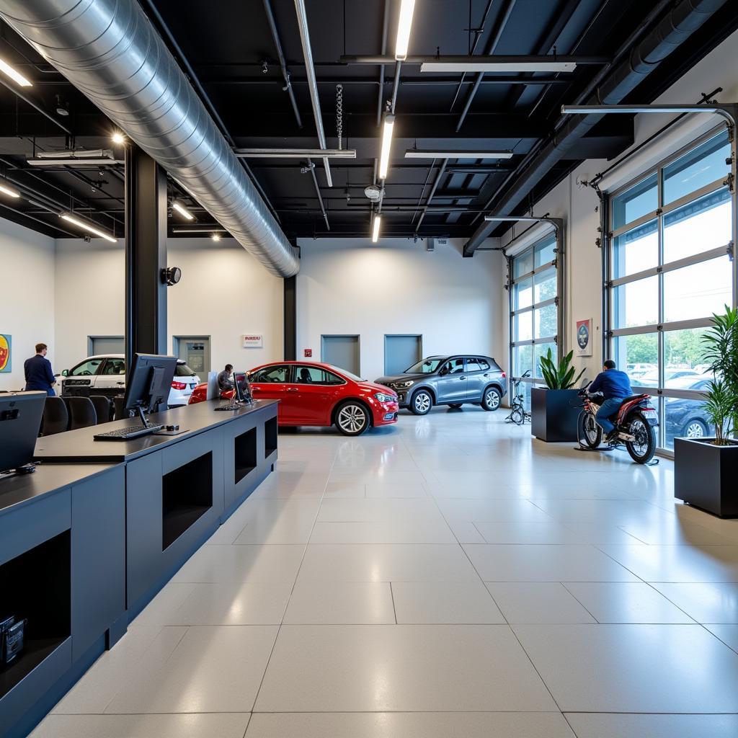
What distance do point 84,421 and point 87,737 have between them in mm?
4472

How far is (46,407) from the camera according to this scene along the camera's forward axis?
4.96 m

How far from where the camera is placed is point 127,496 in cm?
201

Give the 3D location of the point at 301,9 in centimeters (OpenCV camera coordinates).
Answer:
(-52, -277, 357)

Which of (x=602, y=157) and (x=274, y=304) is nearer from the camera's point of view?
(x=602, y=157)

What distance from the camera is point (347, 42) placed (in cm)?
509

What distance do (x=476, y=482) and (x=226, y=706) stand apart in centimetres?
341

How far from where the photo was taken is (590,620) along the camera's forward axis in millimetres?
2111

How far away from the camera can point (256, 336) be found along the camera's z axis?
12578 mm

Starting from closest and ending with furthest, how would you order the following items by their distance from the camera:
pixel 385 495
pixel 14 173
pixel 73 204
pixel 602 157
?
pixel 385 495 < pixel 602 157 < pixel 14 173 < pixel 73 204

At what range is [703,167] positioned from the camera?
5.36m

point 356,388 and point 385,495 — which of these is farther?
point 356,388

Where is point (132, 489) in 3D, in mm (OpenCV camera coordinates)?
(-1047, 534, 2051)

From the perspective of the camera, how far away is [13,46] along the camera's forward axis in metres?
4.92

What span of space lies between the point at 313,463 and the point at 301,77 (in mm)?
4726

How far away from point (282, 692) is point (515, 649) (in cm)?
94

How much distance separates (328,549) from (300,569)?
318mm

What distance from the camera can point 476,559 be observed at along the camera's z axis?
279 cm

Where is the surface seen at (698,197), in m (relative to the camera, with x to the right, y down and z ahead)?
(3.78, -1.97, 5.33)

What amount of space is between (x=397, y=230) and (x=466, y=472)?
29.3 feet

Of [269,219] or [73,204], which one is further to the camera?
[73,204]

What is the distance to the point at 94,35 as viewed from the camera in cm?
307

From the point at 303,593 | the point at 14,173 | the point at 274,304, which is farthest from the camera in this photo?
the point at 274,304
